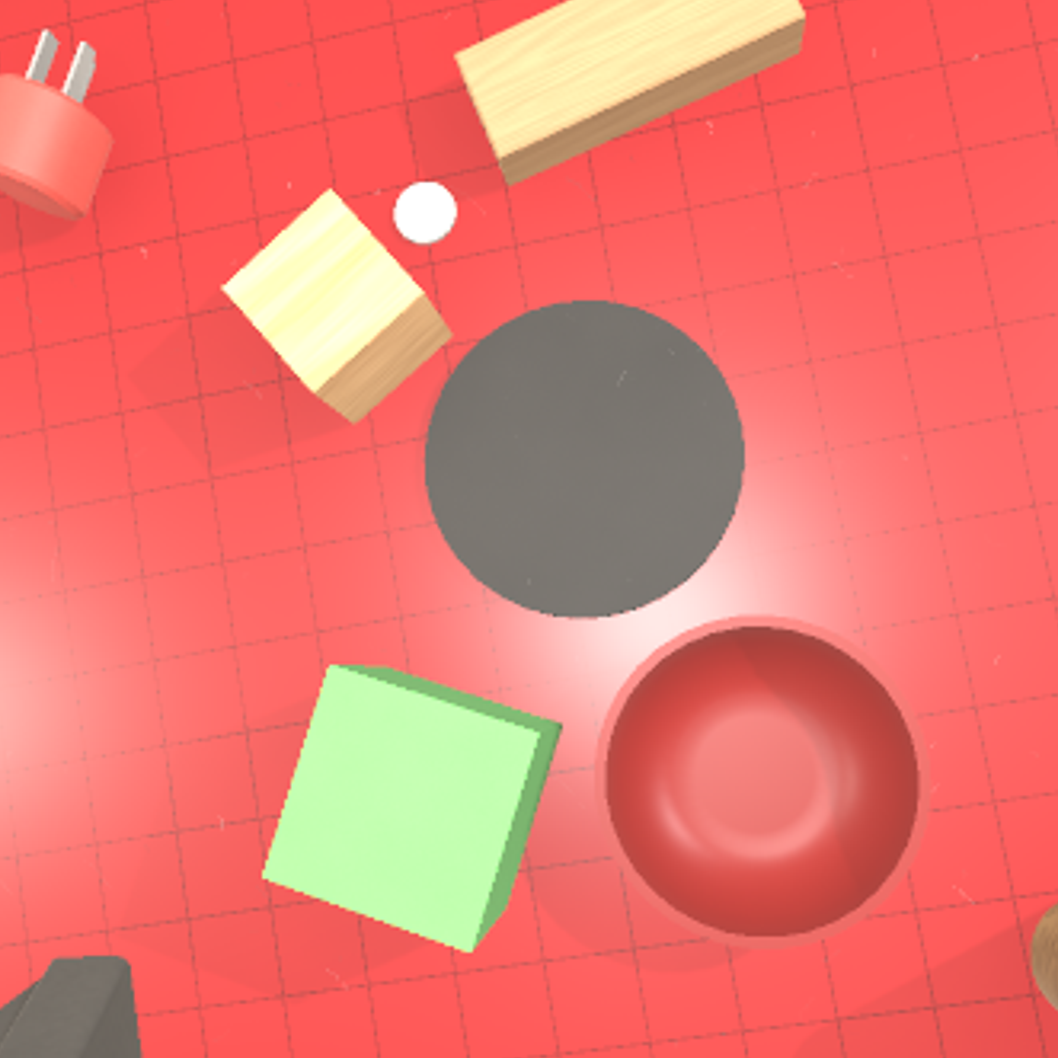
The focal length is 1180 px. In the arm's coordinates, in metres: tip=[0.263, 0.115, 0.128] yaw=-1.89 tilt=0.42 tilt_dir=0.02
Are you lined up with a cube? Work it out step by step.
Cube: pixel (413, 803)
Going straight down, the gripper lands at: (671, 788)
Offset right in the picture ≈ -0.061 m
Offset up in the picture ≈ 0.001 m
Picture right, in the arm's axes = (cos(yaw), sin(yaw)) = (cos(-1.89), sin(-1.89)) = (-0.314, -0.949)
Picture up, in the arm's axes = (-sin(yaw), cos(yaw)) = (0.949, -0.314)
Move = offset right * picture right + offset up * picture up = -0.061 * (-0.314, -0.949) + 0.001 * (0.949, -0.314) = (0.020, 0.058) m
New position = tip + move = (0.263, 0.115) + (0.020, 0.058) = (0.283, 0.173) m
Length of the move = sqrt(0.020^2 + 0.058^2) = 0.061 m
Lined up (within 0.02 m)? 0.061 >= 0.02, so no
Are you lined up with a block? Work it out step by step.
Block: pixel (340, 308)
Going straight down, the gripper lands at: (671, 788)
Offset right in the picture ≈ -0.085 m
Offset up in the picture ≈ 0.130 m
Picture right, in the arm's axes = (cos(yaw), sin(yaw)) = (cos(-1.89), sin(-1.89)) = (-0.314, -0.949)
Picture up, in the arm's axes = (-sin(yaw), cos(yaw)) = (0.949, -0.314)
Move = offset right * picture right + offset up * picture up = -0.085 * (-0.314, -0.949) + 0.130 * (0.949, -0.314) = (0.150, 0.040) m
New position = tip + move = (0.263, 0.115) + (0.150, 0.040) = (0.413, 0.155) m
Length of the move = sqrt(0.150^2 + 0.040^2) = 0.155 m
Lined up (within 0.02 m)? 0.155 >= 0.02, so no
